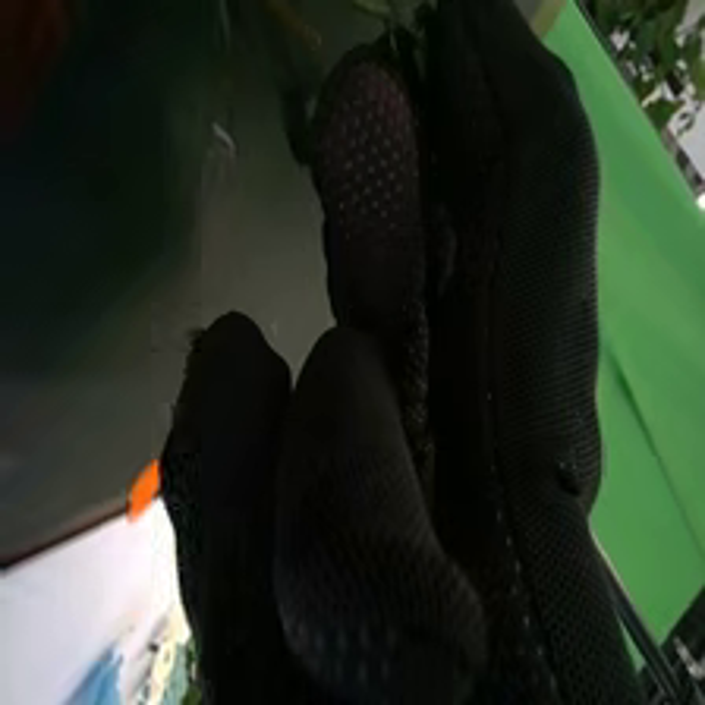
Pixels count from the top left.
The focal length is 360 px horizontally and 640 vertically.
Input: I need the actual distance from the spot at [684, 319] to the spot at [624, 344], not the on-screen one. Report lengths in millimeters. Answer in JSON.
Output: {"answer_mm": 189}
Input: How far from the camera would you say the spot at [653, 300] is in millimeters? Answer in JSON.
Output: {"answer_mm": 1160}
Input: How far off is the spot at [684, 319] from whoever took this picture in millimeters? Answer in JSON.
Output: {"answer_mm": 1149}
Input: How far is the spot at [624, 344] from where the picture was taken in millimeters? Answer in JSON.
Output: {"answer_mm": 1165}
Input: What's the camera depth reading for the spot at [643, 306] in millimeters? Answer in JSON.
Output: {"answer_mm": 1162}
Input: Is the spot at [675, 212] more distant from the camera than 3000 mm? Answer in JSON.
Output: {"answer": false}
